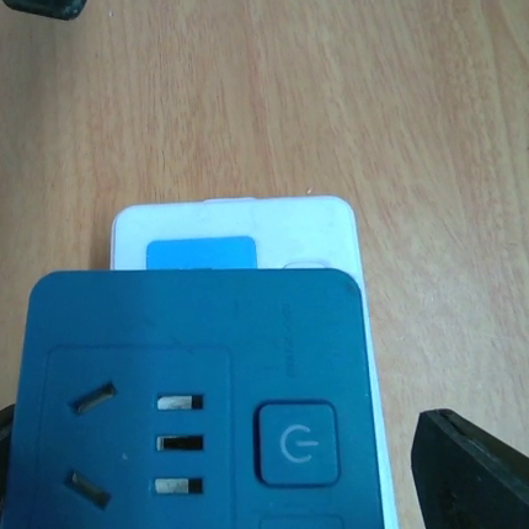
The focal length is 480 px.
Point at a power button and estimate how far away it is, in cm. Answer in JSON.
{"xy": [298, 449], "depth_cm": 7.5}
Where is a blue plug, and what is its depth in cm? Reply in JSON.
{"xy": [194, 422], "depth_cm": 7.7}
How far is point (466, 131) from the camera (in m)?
0.20
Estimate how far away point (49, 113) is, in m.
0.20
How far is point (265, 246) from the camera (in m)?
0.15
